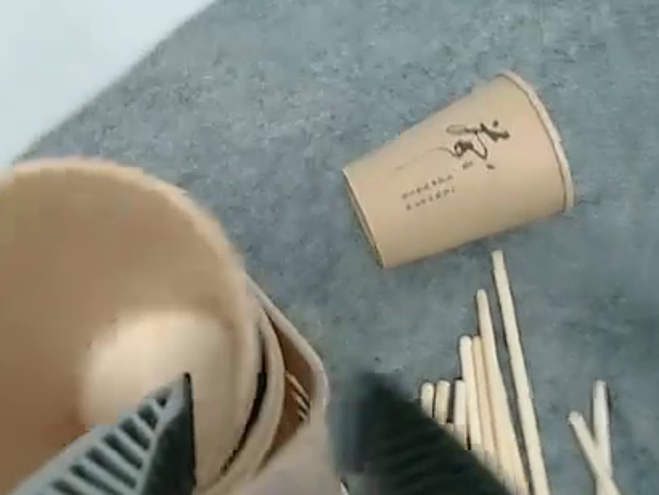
**Work out how far pixel (577, 111) is from the camera's viewpoint. A rough figure will do. Tell me briefly.**
That's 338 millimeters.

**What distance separates pixel (413, 7) from pixel (577, 111)? A rough figure will do. Tell me briefly.**
Estimated: 89 millimeters.

**please estimate depth for pixel (320, 208)
A rough figure will do. Tell me briefly.**
It's 321 millimeters away.

**From where the camera stands, is pixel (347, 344) or pixel (413, 7) closer? Tell me briefly.**
Pixel (347, 344).

**So how far away from us is pixel (622, 434) in this picture? A rough figure will do. Tell me briefly.**
Maybe 294 millimeters.

**How far off is pixel (391, 108) from whoever took this picture? A rough figure will do. Tell me briefly.**
Its depth is about 337 millimeters.

**What distance separates pixel (227, 2) from the camera? A rough figure will do. Tell me briefly.**
That's 355 millimeters.

